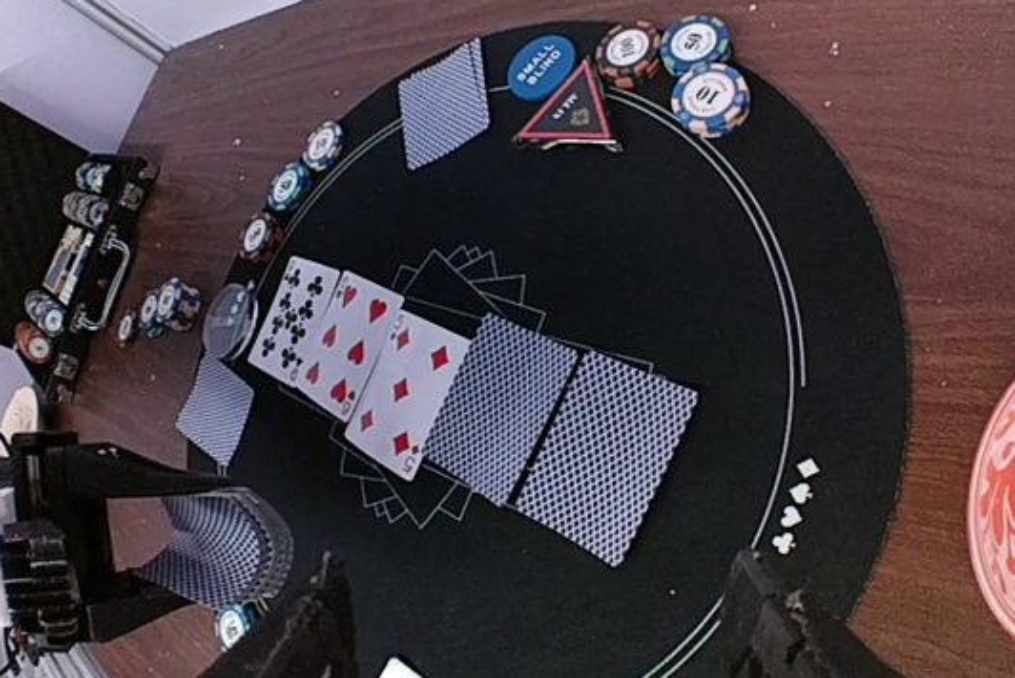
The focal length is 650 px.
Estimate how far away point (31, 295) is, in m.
0.680
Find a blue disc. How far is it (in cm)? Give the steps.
Position in the image: (537, 71)
Opposite edges: (514, 93), (567, 40)
Span in pixels = sqrt((567 - 514)**2 + (93 - 40)**2) = 75 px
Physical span ~ 4.7 cm
Distance from the camera = focal length * physical span / span in pixels = 650 * 4.7 / 75 = 40.7 cm
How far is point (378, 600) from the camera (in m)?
0.312
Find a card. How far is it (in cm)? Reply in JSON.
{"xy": [418, 363], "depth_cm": 35.5}
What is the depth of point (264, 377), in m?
0.425
